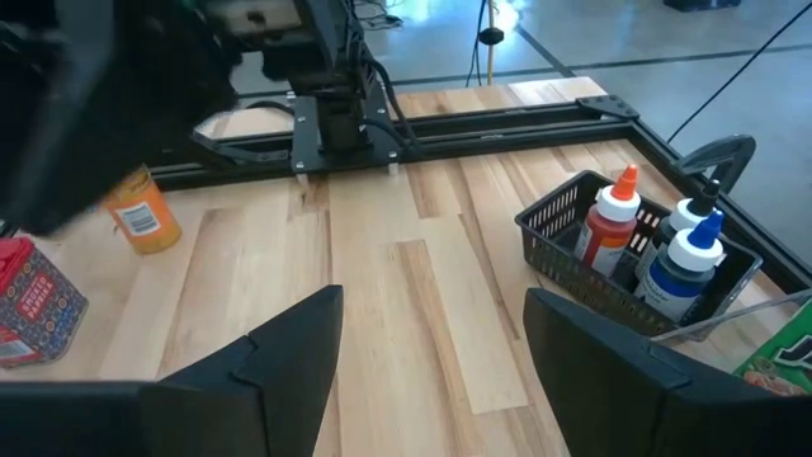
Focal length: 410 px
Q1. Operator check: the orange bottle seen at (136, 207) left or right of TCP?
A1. For the orange bottle seen at (136, 207), it's left.

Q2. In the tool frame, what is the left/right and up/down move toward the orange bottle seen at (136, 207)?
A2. The sideways and vertical offset from the gripper's axis to the orange bottle seen at (136, 207) is 25.4 cm to the left and 5.5 cm down.

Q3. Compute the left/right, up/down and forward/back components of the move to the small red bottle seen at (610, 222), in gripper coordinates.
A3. It's 14.1 cm to the right, 4.5 cm down and 18.9 cm forward.

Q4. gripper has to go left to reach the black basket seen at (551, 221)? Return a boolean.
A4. False

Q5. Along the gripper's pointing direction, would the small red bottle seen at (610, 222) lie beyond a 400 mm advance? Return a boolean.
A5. False

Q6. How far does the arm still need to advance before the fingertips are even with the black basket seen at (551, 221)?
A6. 27.0 cm in the pointing direction.

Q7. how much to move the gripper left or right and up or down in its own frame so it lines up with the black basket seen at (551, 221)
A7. To line the gripper up with the black basket seen at (551, 221) in its own frame, it should move 12.8 cm to the right and 7.2 cm down.

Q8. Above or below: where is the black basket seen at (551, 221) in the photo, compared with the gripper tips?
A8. The black basket seen at (551, 221) appears above the gripper tips in the photo.

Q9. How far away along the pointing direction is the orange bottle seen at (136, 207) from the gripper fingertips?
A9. Around 25.9 cm to go.

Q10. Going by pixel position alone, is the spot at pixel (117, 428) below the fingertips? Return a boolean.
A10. True.

